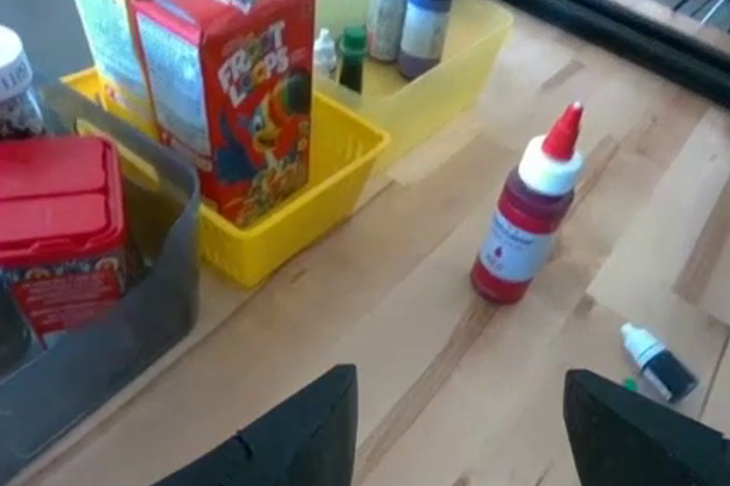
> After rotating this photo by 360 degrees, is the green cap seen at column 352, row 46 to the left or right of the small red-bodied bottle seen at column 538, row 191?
Left.
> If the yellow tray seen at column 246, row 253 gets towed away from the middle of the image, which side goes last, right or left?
Right.
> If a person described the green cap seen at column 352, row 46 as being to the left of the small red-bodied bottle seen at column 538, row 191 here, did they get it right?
Yes.
